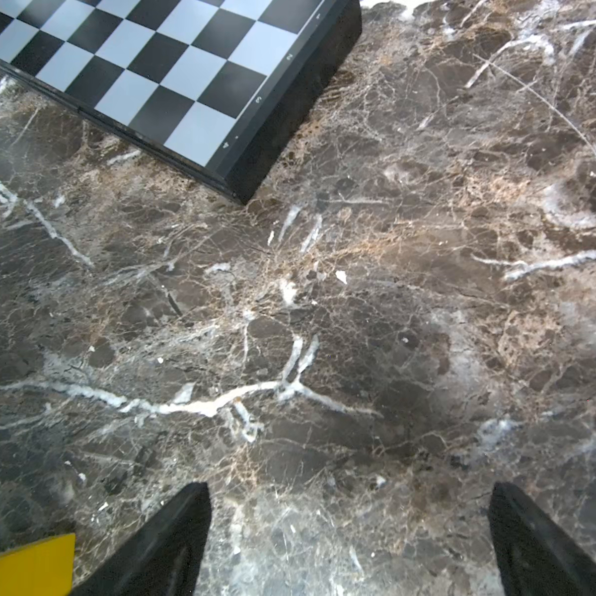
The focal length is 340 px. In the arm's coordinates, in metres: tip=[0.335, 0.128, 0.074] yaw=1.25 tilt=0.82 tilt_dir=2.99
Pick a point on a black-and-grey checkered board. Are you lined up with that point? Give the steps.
Black-and-grey checkered board: pixel (168, 65)
Where the gripper would land if lowered vertically: (373, 472)
Gap right in the picture ≈ -0.122 m
Gap up in the picture ≈ 0.219 m
Picture right, in the arm's axes = (cos(yaw), sin(yaw)) = (cos(1.25), sin(1.25)) = (0.315, 0.949)
Picture up, in the arm's axes = (-sin(yaw), cos(yaw)) = (-0.949, 0.315)
Move = gap right * picture right + gap up * picture up = -0.122 * (0.315, 0.949) + 0.219 * (-0.949, 0.315) = (-0.246, -0.047) m
New position = tip + move = (0.335, 0.128) + (-0.246, -0.047) = (0.089, 0.081) m
Distance to move = sqrt((-0.246)^2 + (-0.047)^2) = 0.250 m
Lined up (within 0.02 m)? 0.250 >= 0.02, so no
